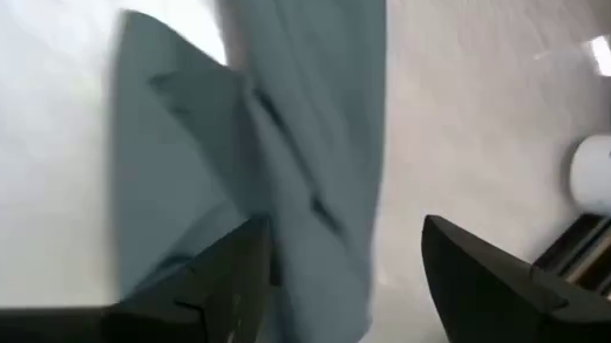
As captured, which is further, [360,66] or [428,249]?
[360,66]

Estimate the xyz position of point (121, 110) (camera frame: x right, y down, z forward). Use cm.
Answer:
(-9.8, -3.2, 20.0)

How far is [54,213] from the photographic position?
19.8 cm

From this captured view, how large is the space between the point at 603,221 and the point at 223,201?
34.5 cm

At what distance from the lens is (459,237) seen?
0.289ft

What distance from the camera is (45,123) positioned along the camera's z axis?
0.193 m

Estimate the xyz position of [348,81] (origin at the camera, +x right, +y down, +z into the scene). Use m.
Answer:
(0.028, -0.058, 0.243)

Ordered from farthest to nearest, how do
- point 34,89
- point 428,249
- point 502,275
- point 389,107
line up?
point 389,107
point 34,89
point 428,249
point 502,275

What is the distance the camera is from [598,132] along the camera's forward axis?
0.361 m

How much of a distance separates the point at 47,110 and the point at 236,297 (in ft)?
0.582

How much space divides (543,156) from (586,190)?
0.044 m

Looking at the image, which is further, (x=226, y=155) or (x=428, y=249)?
(x=226, y=155)

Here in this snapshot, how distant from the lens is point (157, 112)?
20.5 cm

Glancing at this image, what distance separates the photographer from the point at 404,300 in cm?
29.3

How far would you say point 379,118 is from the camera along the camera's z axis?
0.847 feet

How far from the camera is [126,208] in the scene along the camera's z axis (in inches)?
8.04

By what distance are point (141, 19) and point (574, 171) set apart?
360 millimetres

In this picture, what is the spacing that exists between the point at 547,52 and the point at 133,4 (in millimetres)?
330

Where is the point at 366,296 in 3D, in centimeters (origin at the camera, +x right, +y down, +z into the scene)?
(4.3, 8.9, 26.7)

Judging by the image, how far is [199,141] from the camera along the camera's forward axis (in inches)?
8.46

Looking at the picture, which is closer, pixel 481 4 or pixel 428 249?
pixel 428 249

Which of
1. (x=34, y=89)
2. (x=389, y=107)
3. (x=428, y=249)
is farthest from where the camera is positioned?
(x=389, y=107)

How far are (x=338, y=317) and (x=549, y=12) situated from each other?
312 mm
